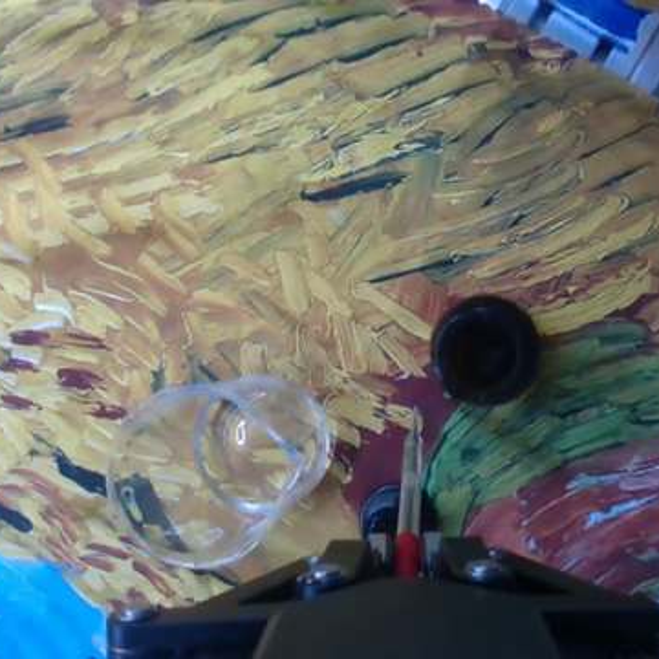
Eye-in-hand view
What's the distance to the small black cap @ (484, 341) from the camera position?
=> 37.9 cm
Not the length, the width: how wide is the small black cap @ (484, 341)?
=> 4.9 cm
